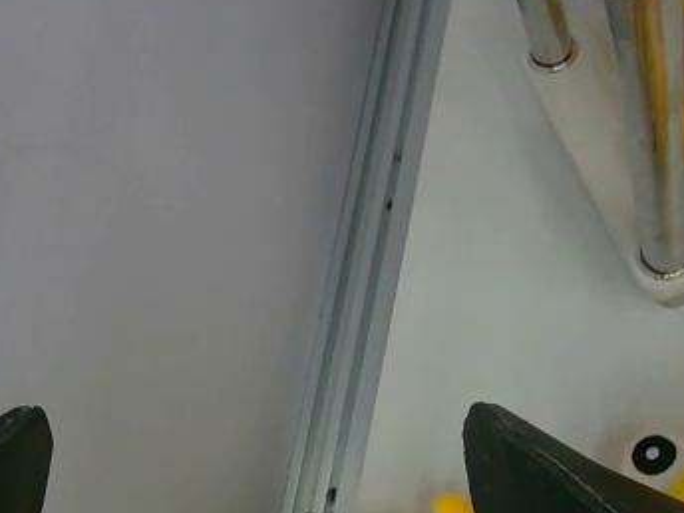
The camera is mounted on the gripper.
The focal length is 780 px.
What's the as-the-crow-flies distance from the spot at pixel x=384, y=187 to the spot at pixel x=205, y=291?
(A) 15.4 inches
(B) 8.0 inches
(B) 8.0 inches
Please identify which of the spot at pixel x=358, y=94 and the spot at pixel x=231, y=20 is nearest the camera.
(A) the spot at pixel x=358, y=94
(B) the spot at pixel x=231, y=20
(B) the spot at pixel x=231, y=20
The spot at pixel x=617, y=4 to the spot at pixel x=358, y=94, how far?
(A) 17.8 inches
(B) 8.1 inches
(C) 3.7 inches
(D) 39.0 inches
(A) 17.8 inches
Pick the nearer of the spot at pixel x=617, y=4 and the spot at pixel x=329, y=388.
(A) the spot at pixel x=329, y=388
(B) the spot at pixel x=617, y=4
(B) the spot at pixel x=617, y=4
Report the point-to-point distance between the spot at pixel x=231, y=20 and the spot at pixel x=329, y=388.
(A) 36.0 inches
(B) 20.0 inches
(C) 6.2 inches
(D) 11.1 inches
(D) 11.1 inches
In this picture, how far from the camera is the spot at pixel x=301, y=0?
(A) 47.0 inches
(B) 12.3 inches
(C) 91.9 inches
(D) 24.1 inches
(D) 24.1 inches
